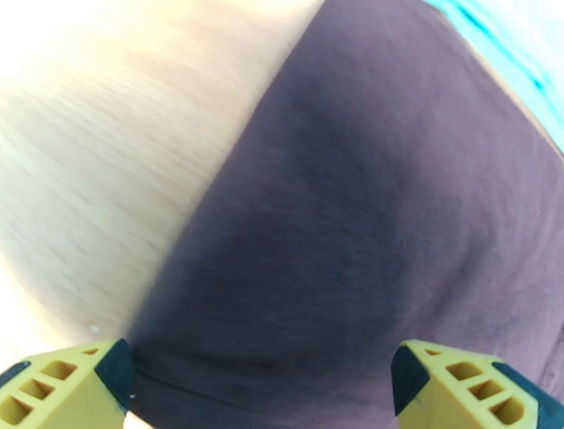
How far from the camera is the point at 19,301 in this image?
0.315 feet

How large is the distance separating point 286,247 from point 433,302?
0.254 feet

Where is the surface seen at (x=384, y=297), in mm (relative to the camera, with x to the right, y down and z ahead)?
(45, 36, 123)

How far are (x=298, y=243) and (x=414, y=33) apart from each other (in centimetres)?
14.4

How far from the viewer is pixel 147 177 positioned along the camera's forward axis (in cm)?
11.4

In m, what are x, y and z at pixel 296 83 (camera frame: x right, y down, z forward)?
(0.007, -0.056, 0.123)

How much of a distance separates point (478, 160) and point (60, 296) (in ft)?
0.736

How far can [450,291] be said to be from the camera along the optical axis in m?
0.129

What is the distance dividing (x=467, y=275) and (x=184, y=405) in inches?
5.84

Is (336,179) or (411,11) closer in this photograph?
(336,179)

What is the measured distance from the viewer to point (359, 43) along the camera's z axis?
0.136 meters

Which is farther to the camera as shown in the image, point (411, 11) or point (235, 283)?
point (411, 11)

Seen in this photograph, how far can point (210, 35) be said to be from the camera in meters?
0.122

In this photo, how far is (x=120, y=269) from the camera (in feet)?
0.358

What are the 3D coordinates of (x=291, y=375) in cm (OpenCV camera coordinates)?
(0.5, 6.8, 11.6)

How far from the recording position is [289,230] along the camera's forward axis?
4.64 inches

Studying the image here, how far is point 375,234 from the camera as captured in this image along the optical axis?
0.123m

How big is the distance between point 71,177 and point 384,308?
148 millimetres

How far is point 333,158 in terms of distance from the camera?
122 mm

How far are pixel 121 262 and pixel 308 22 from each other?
0.143 m
